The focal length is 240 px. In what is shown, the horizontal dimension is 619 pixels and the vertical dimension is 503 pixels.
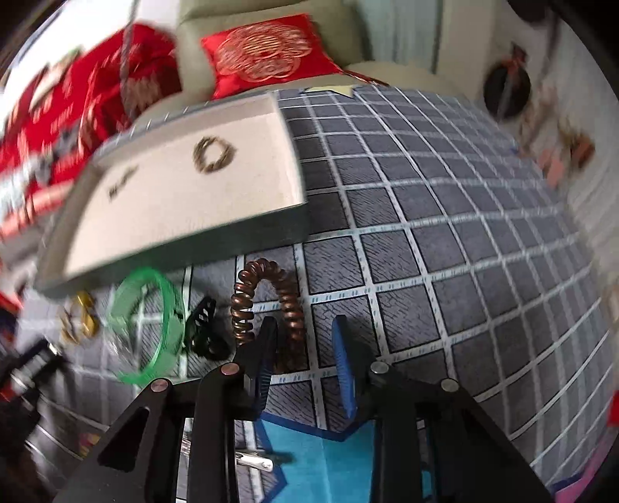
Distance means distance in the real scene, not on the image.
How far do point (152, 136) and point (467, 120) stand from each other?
0.456 metres

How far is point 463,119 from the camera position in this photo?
252 millimetres

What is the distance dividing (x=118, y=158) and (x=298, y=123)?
257mm

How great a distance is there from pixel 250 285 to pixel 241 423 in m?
0.078

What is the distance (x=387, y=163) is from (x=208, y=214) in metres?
0.162

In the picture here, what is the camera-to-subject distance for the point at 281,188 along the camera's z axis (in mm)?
183

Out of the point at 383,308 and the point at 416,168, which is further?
the point at 416,168

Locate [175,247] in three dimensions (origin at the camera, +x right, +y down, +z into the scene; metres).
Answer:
(-0.078, -0.010, 0.130)

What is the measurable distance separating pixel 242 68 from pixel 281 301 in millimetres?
762

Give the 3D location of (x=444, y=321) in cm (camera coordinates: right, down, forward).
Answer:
(8.6, 3.5, 12.5)

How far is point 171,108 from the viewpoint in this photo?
481mm

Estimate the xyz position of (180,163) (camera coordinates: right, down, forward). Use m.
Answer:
(-0.131, -0.108, 0.215)

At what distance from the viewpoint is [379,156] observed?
20.1 centimetres

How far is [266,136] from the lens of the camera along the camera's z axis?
0.744 feet

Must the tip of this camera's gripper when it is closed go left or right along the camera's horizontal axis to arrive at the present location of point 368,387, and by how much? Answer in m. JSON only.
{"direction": "right", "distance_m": 0.020}

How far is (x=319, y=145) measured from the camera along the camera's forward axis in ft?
0.699

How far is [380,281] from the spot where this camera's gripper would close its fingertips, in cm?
5.4

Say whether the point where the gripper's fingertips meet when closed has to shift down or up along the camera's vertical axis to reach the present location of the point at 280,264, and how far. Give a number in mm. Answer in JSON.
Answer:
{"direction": "up", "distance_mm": 37}

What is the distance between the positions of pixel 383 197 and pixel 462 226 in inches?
2.76

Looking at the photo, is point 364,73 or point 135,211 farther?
point 364,73

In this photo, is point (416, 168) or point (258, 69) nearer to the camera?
point (416, 168)

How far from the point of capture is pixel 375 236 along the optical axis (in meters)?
0.157

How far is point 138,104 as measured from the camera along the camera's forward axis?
0.626 m

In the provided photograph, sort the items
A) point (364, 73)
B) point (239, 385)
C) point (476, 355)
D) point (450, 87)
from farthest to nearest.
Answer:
point (364, 73), point (450, 87), point (476, 355), point (239, 385)

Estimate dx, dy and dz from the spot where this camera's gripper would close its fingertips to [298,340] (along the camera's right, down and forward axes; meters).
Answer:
(-0.004, 0.004, -0.007)

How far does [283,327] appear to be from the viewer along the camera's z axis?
5.14 inches

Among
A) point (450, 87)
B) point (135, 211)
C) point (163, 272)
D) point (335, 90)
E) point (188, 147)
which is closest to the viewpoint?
point (163, 272)
